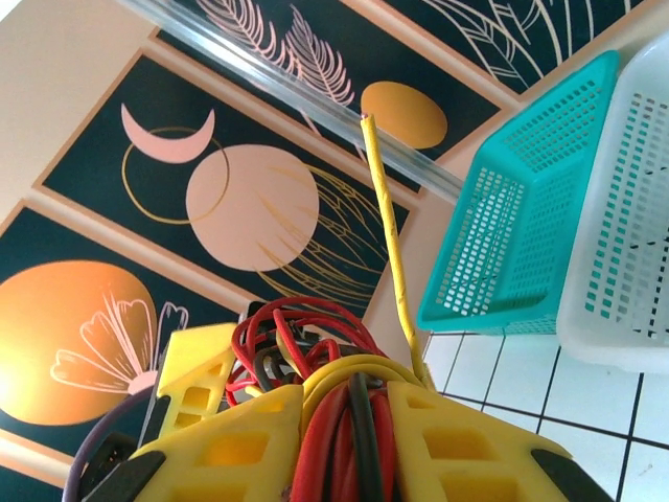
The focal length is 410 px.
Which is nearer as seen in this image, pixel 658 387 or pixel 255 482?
pixel 255 482

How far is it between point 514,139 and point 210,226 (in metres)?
0.54

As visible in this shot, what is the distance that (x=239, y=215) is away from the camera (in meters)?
0.78

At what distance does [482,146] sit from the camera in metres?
0.69

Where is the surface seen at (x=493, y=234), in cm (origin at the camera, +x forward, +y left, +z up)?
(64.5, -25.0, 3.2)

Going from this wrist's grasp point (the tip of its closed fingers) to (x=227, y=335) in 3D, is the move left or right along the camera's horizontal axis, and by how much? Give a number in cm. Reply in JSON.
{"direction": "left", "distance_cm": 4.8}

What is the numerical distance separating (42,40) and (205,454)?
925 millimetres

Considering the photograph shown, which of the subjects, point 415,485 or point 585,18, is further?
point 585,18

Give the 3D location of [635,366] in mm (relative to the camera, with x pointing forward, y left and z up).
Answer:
(271, -199, -74)

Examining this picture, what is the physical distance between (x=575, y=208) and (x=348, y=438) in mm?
400

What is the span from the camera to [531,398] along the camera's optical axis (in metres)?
0.47

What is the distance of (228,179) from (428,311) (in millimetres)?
447

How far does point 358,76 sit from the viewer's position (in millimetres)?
748

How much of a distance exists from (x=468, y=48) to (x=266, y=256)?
481 millimetres

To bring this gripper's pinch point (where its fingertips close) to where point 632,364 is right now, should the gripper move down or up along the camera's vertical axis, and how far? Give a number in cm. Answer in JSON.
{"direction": "down", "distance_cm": 3.8}

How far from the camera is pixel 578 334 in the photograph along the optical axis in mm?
323

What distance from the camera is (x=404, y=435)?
0.231 ft

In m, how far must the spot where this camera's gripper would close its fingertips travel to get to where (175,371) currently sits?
0.10

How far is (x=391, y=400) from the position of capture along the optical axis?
0.08 meters

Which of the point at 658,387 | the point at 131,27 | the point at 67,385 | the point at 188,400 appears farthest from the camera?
the point at 131,27

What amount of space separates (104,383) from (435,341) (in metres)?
0.56

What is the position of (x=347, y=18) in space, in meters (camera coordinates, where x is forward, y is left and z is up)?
(0.644, -0.021, 0.372)

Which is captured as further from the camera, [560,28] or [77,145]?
[77,145]

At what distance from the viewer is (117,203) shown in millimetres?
718

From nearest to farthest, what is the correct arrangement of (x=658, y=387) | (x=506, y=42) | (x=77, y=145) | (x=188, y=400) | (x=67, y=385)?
(x=188, y=400), (x=658, y=387), (x=506, y=42), (x=67, y=385), (x=77, y=145)

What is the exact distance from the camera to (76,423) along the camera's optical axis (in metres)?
0.64

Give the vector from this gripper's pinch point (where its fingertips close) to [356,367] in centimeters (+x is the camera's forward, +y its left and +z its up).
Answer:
(0.5, -0.3, 0.8)
